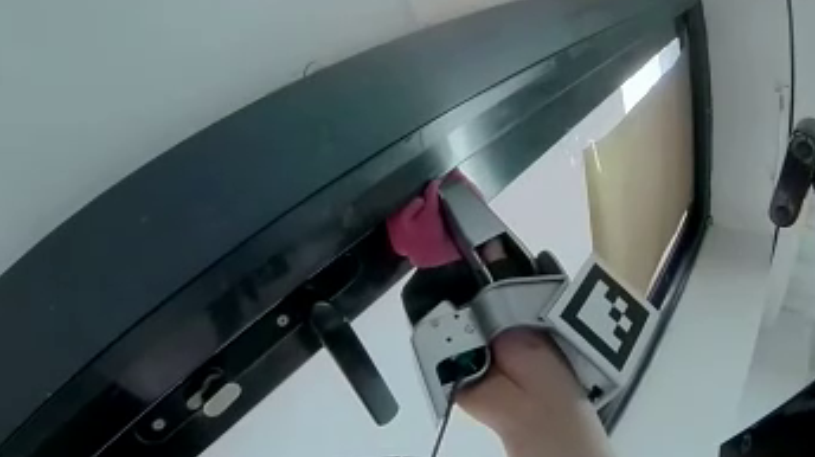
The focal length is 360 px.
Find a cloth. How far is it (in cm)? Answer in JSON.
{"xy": [418, 228], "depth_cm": 25.7}
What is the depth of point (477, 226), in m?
0.235
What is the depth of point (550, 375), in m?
0.210
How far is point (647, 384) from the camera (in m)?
0.771
